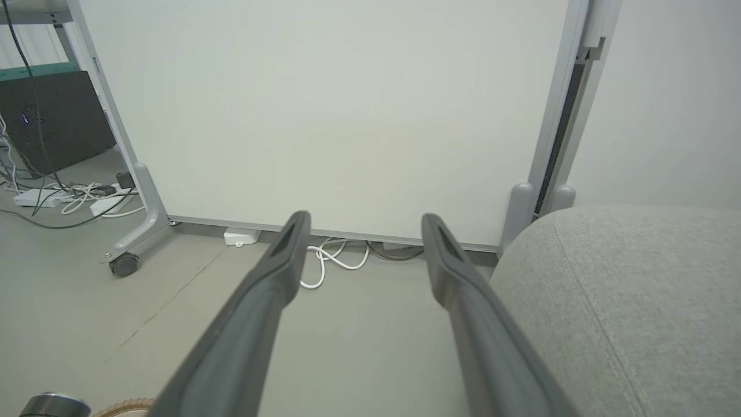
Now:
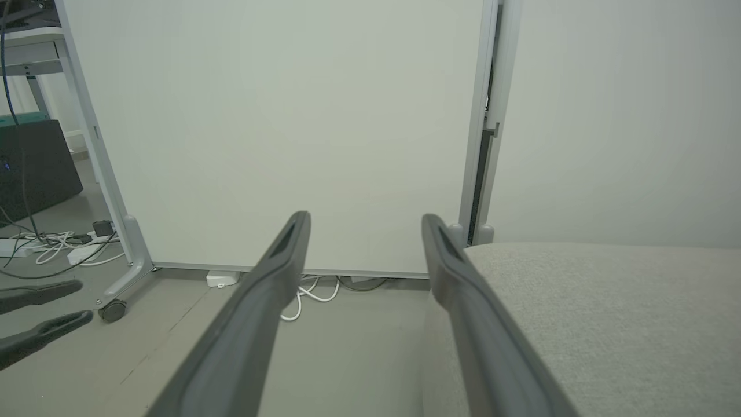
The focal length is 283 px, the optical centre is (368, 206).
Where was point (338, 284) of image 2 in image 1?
[368, 250]
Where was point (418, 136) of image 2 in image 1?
[484, 59]
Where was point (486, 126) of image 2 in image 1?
[583, 48]
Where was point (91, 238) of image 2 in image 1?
[115, 190]
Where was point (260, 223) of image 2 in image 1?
[278, 175]
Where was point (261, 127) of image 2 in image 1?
[277, 50]
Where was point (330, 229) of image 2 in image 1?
[360, 184]
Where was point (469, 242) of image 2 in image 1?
[536, 209]
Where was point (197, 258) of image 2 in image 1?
[215, 213]
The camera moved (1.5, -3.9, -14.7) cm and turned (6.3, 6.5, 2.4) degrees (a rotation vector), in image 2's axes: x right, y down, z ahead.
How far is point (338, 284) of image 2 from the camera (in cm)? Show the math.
In image 1: (368, 250)
Lens distortion: small
With the camera's turn undone = (368, 250) rotated by (-6.3, -6.5, -2.4) degrees = (338, 284)
Disparity in x = 338 - 338 = 0 px, too small to triangulate
Depth by eye ≈ 89.8 cm
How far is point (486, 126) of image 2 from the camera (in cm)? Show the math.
In image 1: (583, 48)
Lens distortion: too large to triangulate
Depth by eye ≈ 65.9 cm
